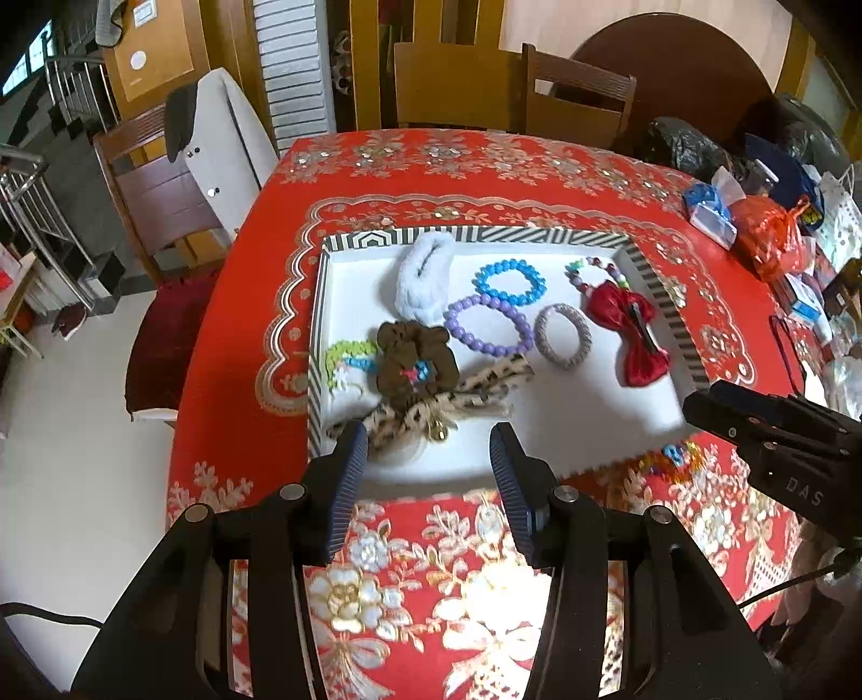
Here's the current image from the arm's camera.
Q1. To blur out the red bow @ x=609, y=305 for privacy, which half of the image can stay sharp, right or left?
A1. Left

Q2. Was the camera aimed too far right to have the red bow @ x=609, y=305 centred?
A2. No

